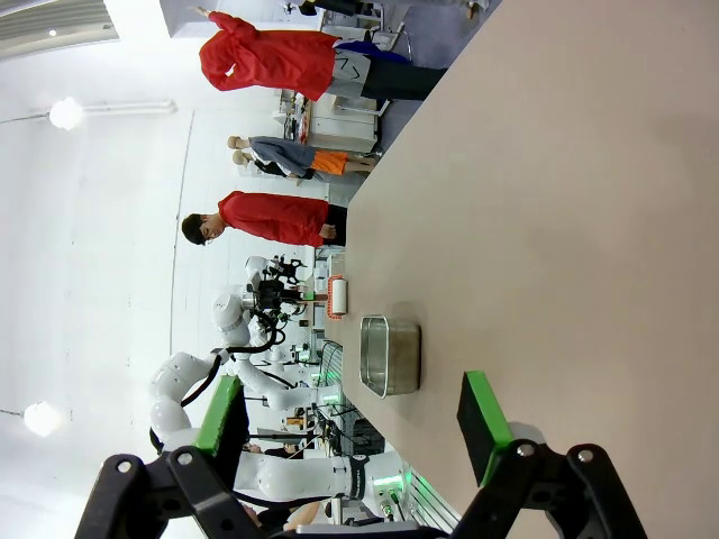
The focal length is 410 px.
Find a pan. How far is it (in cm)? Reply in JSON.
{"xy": [390, 357], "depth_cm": 57.4}
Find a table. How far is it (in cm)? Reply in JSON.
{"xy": [563, 202], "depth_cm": 30.5}
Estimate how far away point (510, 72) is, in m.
0.376
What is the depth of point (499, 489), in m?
0.082
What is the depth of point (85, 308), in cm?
389.3
